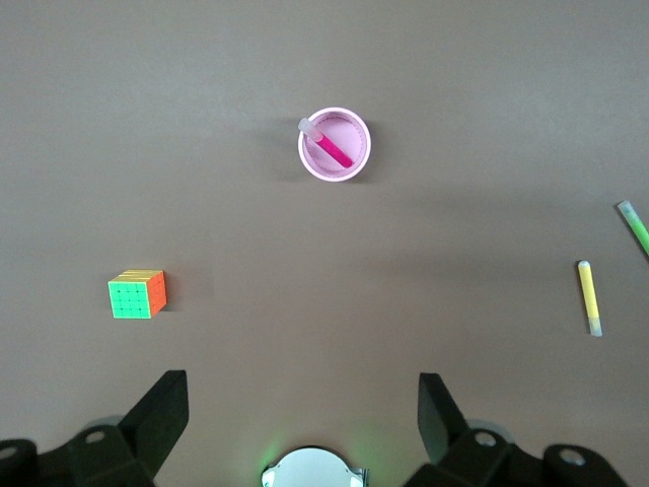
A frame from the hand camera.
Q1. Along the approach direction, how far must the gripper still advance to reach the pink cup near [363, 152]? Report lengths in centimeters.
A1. 37.0

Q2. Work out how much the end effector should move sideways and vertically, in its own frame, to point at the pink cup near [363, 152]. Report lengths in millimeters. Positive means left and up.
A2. [-57, 156]

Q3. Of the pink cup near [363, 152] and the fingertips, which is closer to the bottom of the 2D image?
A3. the fingertips

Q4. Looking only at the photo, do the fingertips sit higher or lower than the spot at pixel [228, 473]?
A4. higher

